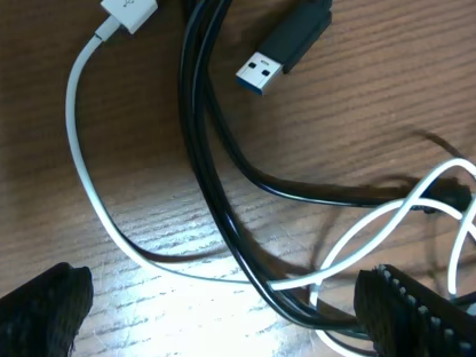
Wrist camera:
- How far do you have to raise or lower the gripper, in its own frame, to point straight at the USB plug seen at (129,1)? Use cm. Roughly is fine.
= up: 6
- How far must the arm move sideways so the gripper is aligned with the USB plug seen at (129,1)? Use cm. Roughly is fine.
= left: 3
